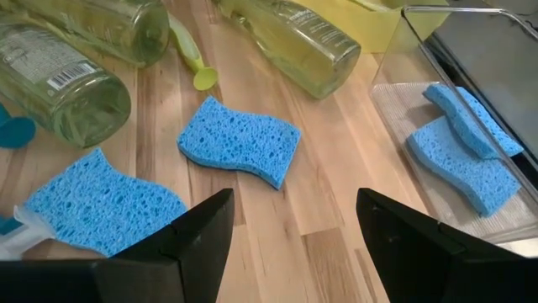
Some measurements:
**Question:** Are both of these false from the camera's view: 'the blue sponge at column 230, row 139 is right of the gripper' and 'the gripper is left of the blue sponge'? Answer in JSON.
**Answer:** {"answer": "yes"}

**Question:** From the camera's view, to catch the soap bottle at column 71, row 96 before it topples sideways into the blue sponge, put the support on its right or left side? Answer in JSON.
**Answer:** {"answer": "right"}

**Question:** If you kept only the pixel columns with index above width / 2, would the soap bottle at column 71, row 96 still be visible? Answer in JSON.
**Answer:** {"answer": "no"}

